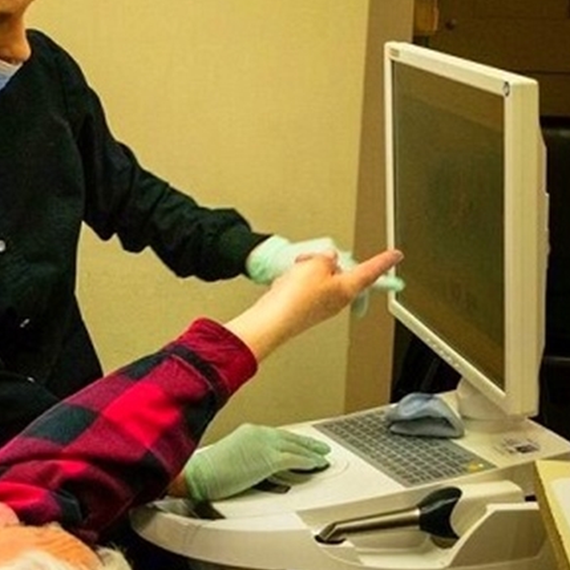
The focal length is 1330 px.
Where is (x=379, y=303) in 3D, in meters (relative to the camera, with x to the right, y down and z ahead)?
(0.18, 0.04, 2.57)

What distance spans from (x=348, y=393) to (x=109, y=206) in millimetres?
903

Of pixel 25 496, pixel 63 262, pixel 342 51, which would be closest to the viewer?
pixel 25 496

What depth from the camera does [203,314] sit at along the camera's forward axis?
257 cm

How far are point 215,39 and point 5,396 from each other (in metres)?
1.14

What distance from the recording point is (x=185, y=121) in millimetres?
2523

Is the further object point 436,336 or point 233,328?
point 436,336

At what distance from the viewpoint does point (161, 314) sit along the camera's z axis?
260cm

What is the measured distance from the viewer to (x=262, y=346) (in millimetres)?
1404

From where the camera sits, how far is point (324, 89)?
247 centimetres

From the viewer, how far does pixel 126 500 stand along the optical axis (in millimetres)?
1266

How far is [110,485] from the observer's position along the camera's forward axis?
1.25 meters

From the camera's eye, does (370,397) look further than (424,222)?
Yes

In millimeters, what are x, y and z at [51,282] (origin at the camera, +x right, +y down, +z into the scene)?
(-290, -3, 1646)

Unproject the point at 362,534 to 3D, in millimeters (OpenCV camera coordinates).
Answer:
(87, 281, 1512)

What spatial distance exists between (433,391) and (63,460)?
1409 mm

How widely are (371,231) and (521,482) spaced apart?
1003 millimetres

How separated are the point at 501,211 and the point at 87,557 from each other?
0.67 meters

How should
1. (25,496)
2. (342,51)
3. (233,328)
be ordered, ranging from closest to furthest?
(25,496) < (233,328) < (342,51)

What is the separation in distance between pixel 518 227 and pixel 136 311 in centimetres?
130

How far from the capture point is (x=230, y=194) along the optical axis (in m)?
2.54

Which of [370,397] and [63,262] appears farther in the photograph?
[370,397]

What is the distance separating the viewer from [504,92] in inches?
55.2
